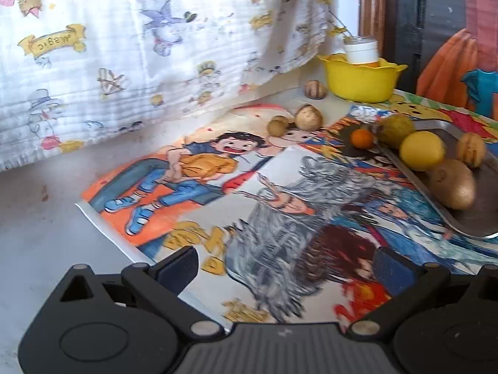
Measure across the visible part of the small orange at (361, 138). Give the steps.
Actual size ≈ 3.6 cm
Edges: (349, 138), (373, 138)
Size in pixels = 373 - 349 = 24 px
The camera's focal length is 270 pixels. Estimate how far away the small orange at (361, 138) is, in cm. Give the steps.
Depth = focal length × actual size / size in pixels = 270 × 3.6 / 24 = 40.5 cm
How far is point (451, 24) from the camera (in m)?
0.693
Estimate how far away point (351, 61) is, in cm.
58.1
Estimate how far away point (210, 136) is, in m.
0.414
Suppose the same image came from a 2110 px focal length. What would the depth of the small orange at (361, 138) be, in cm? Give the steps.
Depth = focal length × actual size / size in pixels = 2110 × 3.6 / 24 = 316.5 cm
